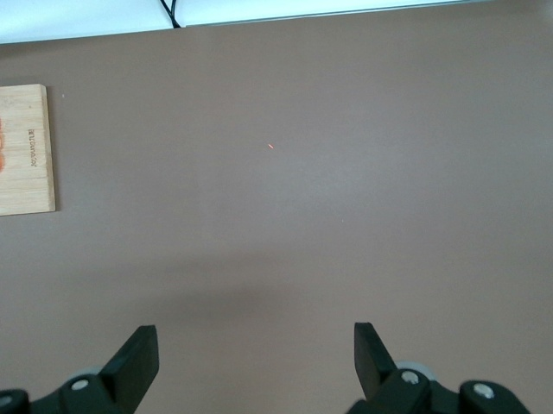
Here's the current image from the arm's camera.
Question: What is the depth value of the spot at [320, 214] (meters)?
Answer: 0.617 m

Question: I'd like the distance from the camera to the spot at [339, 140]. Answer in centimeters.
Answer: 61.8 cm

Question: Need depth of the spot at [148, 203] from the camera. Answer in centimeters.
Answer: 62.3 cm

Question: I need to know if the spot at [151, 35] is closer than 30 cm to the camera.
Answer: no

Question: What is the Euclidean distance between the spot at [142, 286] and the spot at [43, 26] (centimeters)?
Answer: 51.8 cm

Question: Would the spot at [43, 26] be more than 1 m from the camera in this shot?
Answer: no

